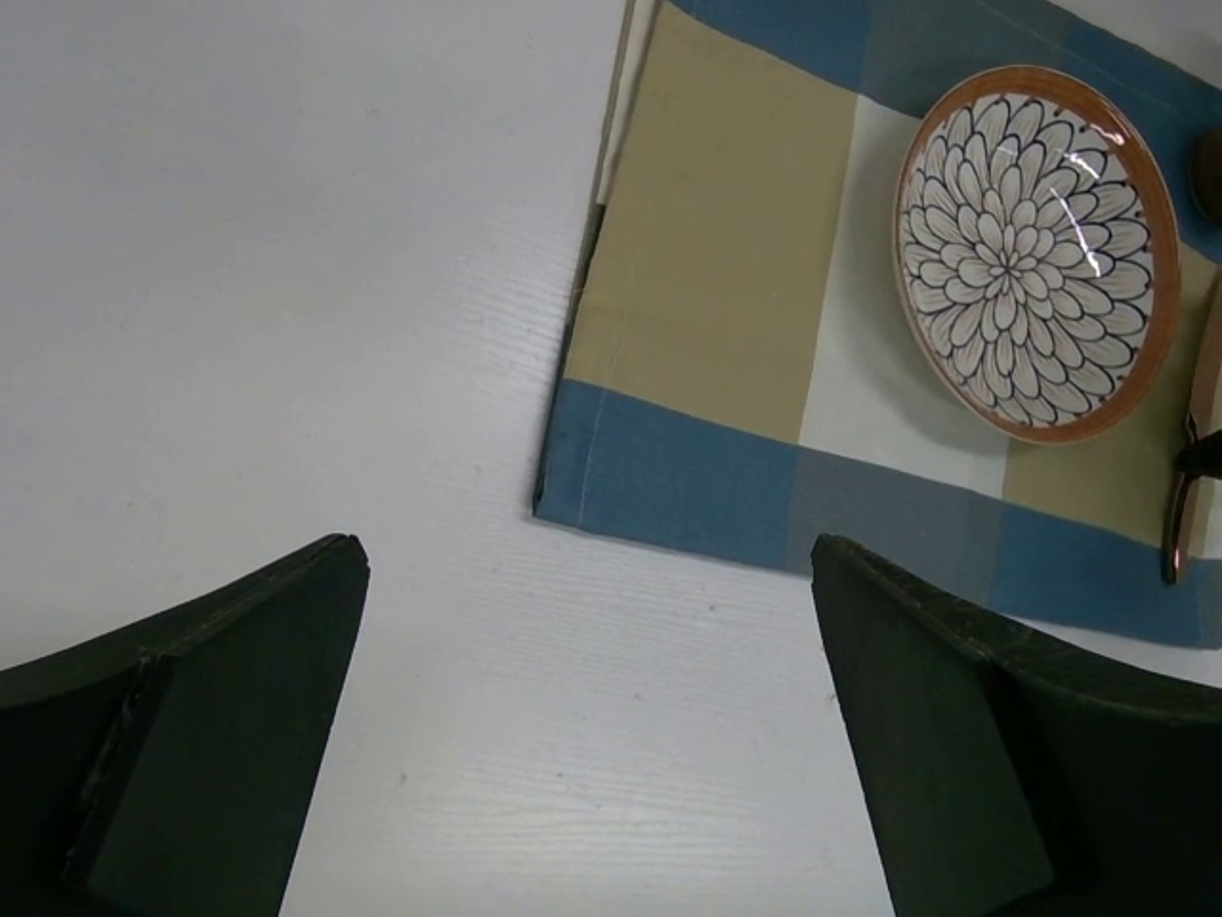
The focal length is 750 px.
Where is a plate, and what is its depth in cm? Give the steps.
Position in the image: (1037, 243)
Edge pixels: (1037, 67), (1037, 440)
Apparent span = 440 - 67 = 373 px
True span: about 20.5 cm
Depth = focal length * true span / apparent span = 750 * 20.5 / 373 = 41.2 cm
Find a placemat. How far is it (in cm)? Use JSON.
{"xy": [753, 405], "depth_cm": 37.9}
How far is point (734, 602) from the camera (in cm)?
37.7
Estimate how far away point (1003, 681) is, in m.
0.079
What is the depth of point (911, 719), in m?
0.103
